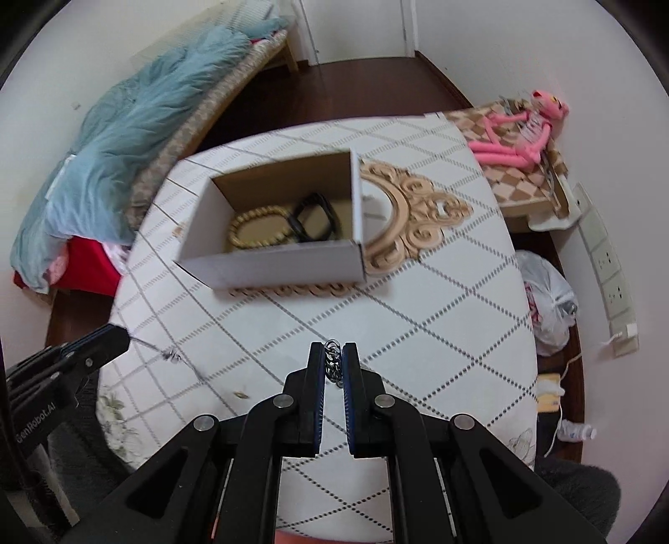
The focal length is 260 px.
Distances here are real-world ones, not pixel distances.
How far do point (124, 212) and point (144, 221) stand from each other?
11.8 cm

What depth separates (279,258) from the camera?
0.212 m

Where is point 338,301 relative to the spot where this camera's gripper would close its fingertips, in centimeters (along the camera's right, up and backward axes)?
(0.4, 2.0, -11.9)

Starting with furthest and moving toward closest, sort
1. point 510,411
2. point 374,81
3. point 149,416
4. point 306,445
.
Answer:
point 374,81, point 149,416, point 510,411, point 306,445

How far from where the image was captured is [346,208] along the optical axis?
0.951 ft

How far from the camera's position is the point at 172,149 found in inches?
21.26

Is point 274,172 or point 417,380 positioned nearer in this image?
point 417,380

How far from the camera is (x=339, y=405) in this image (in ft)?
0.680

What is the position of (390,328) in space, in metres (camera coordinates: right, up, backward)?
(0.053, -0.040, -0.228)

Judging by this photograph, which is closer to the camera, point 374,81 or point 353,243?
point 353,243

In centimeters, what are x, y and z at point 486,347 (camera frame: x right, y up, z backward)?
(14.2, -5.8, -20.2)

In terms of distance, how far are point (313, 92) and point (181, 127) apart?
3.875 ft

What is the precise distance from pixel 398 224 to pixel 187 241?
0.228 metres

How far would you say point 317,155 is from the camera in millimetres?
246

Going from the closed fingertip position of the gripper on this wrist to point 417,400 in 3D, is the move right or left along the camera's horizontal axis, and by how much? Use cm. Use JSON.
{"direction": "right", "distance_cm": 7.2}

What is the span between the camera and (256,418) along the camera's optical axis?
6.4 centimetres

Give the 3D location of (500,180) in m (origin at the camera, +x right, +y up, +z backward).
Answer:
(0.453, 0.281, -0.546)

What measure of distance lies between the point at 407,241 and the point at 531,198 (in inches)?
20.82

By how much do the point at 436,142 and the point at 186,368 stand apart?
0.451m

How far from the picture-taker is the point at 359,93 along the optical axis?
4.148 feet

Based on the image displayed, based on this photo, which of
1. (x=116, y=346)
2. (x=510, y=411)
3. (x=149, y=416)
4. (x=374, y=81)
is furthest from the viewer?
(x=374, y=81)

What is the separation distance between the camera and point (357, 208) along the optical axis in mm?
201

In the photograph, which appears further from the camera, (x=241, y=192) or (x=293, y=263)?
(x=241, y=192)

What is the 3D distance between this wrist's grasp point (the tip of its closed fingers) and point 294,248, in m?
0.099

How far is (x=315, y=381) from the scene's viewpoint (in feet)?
0.281

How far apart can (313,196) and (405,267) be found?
13.3cm

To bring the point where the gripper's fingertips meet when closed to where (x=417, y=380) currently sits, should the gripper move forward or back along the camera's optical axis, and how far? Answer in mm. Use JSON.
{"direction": "forward", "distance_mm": 75}
